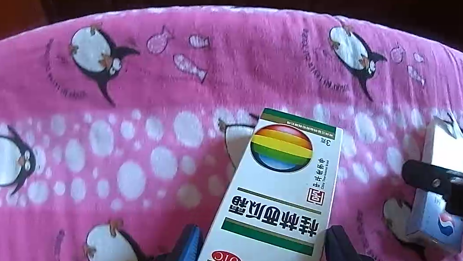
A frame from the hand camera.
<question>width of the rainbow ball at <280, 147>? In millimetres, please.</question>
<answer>My estimate is 31 millimetres.</answer>
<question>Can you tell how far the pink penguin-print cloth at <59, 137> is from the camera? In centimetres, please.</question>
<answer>Around 15 centimetres.</answer>
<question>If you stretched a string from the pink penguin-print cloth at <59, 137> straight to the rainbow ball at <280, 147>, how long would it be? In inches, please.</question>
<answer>Somewhere around 6 inches.</answer>
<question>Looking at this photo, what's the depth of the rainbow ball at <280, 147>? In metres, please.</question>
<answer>Estimated at 0.14 metres.</answer>
